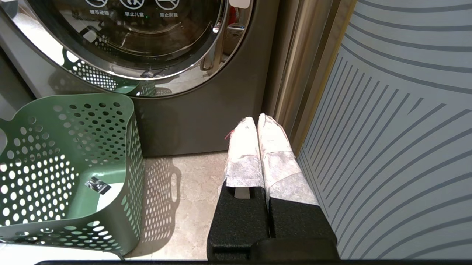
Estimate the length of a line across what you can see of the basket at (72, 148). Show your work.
Actual span ≈ 39.1 cm
Opposite edges: (72, 94), (72, 247)
Apparent span = 247 − 94 = 153 px
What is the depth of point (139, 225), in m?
0.677
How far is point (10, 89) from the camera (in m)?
0.664
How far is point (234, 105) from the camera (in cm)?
75.9
